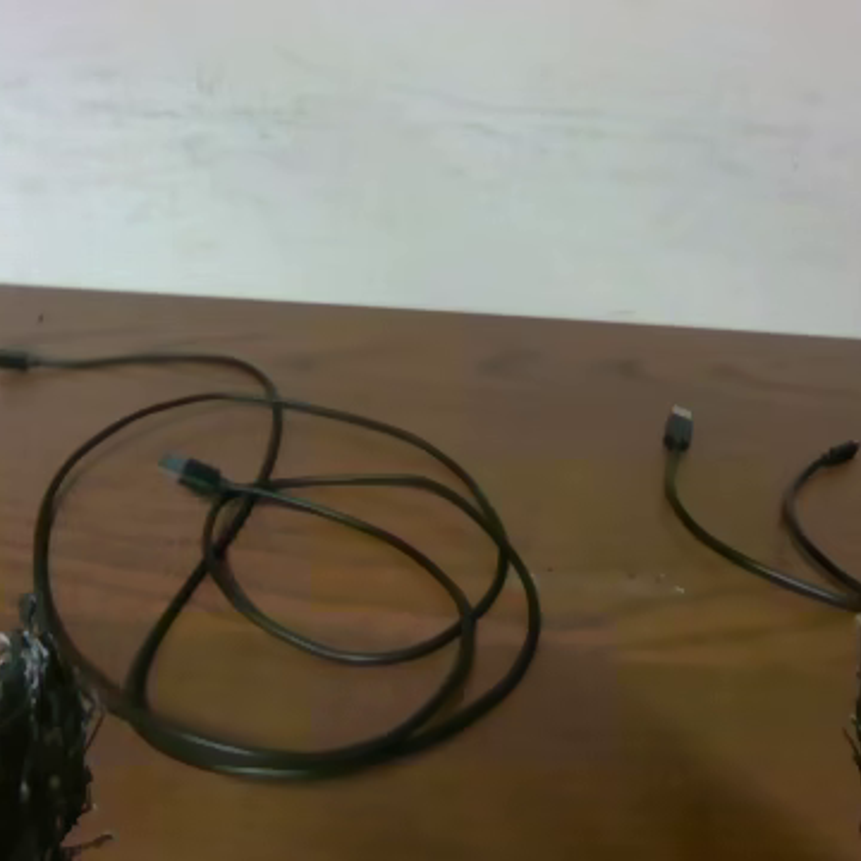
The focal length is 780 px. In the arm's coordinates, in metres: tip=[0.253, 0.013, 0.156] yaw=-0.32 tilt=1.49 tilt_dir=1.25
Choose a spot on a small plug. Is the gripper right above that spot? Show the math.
Small plug: at (680, 422)
Going straight down, the gripper lands: below the image
Gap right in the image ~ 0.137 m
Gap up in the image ~ 0.348 m
Image right, in the arm's axes = (cos(yaw), sin(yaw)) = (cos(-0.32), sin(-0.32)) = (0.949, -0.315)
Image up, in the arm's axes = (-sin(yaw), cos(yaw)) = (0.315, 0.949)
Move = gap right * image right + gap up * image up = 0.137 * (0.949, -0.315) + 0.348 * (0.315, 0.949) = (0.240, 0.287) m
Goal = tip + move = (0.253, 0.013) + (0.240, 0.287) = (0.493, 0.300) m
Length of the move = sqrt(0.240**2 + 0.287**2) = 0.374 m
Lined up (within 0.02 m)? 0.374 >= 0.02, so no
